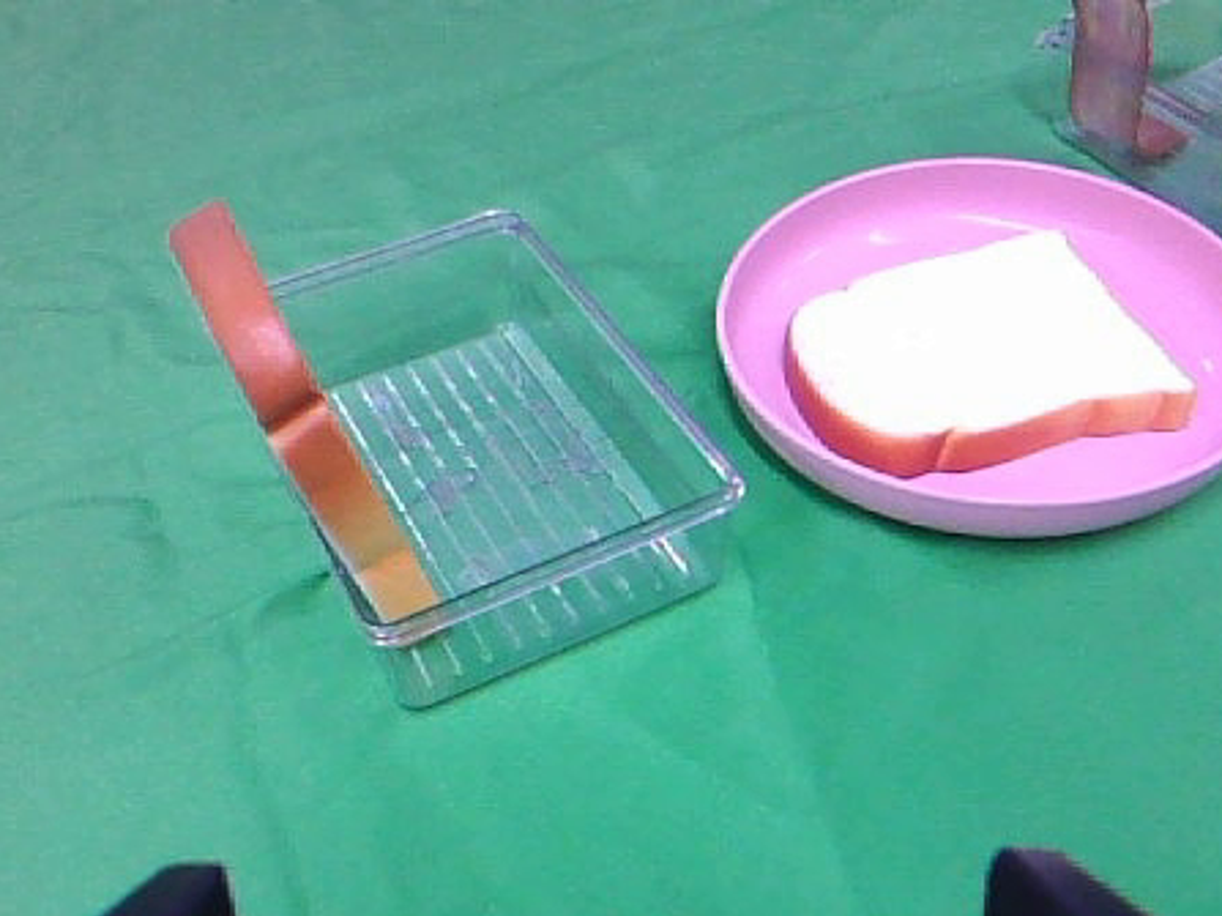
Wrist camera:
Operator: Is the 5 cm finger gap too small to fit the bread slice?
Robot: Yes.
Operator: For a robot that picked up the plate at pixel (x=1174, y=274), which way would it carry it to reach the bread slice, left or right in the frame?
Robot: left
